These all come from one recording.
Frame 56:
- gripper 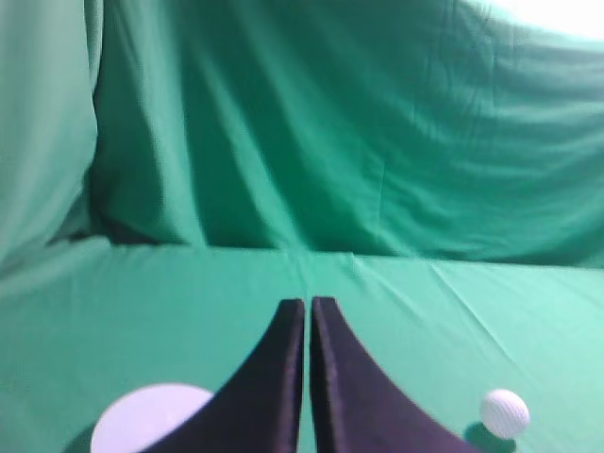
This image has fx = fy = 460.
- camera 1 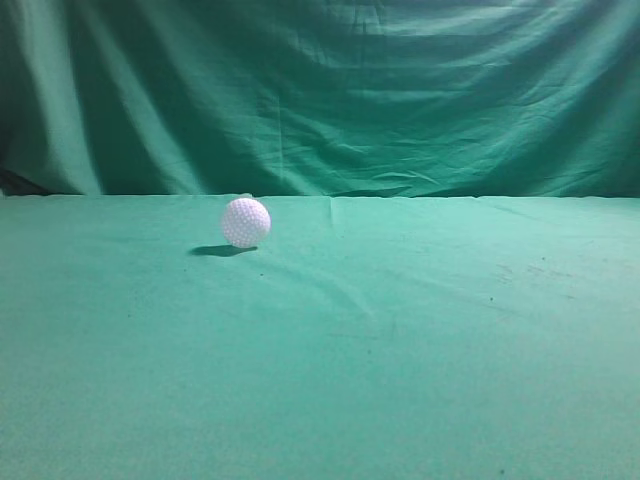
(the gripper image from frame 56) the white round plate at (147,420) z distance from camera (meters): 0.376
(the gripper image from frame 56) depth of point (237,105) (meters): 0.698
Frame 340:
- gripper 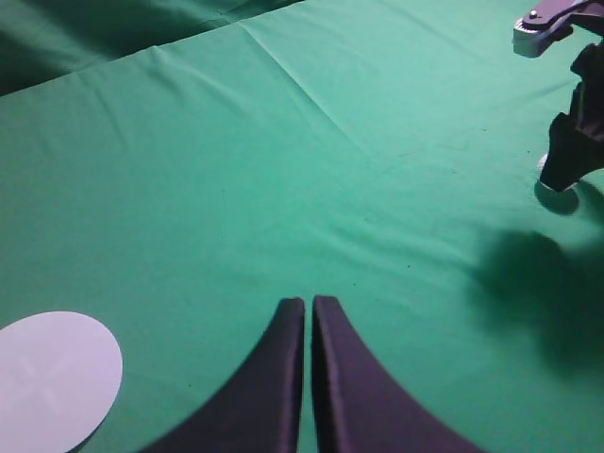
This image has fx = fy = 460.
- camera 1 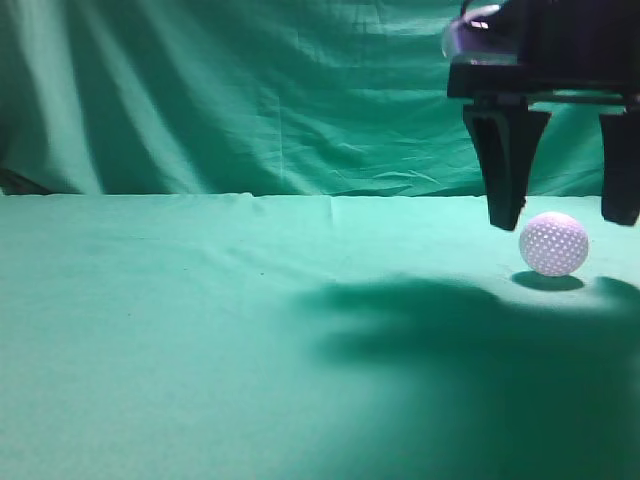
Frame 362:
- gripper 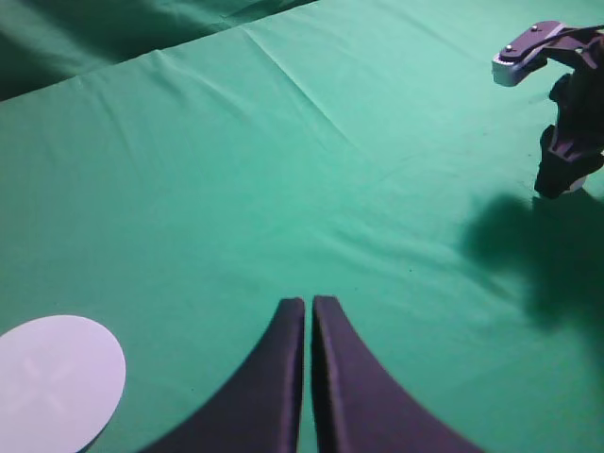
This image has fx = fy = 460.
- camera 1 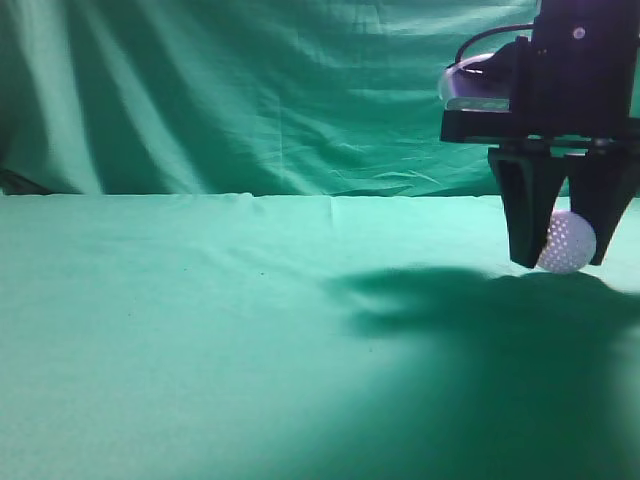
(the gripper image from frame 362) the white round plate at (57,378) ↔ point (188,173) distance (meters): 0.234
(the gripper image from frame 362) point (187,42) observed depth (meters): 0.673
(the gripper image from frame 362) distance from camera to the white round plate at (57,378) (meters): 0.362
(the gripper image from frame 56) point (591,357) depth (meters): 0.559
